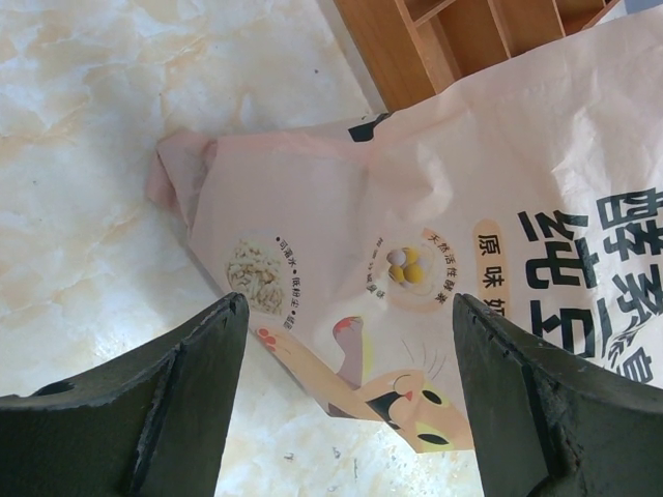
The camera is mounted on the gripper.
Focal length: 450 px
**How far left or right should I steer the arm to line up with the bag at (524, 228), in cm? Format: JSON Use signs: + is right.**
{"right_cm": 6.1}

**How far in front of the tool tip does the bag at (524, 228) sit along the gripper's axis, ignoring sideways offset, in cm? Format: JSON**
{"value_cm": 2.5}

